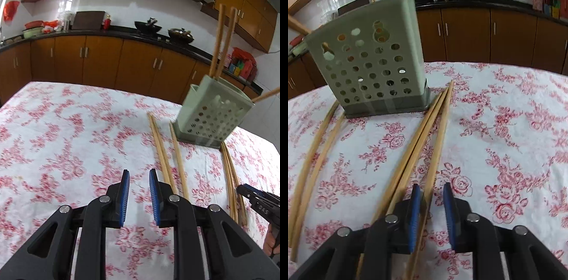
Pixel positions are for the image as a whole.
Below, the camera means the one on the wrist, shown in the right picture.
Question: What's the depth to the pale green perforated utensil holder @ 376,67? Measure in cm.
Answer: That's 15.5cm.

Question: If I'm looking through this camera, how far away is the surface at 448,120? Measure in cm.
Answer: 18.1cm from the camera.

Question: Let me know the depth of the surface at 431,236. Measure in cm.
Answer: About 10.3cm from the camera.

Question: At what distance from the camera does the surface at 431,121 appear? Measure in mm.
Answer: Somewhere near 178mm.

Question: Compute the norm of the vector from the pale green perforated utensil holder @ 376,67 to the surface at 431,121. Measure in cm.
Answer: They're about 8.8cm apart.

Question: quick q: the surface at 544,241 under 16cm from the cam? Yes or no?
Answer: yes

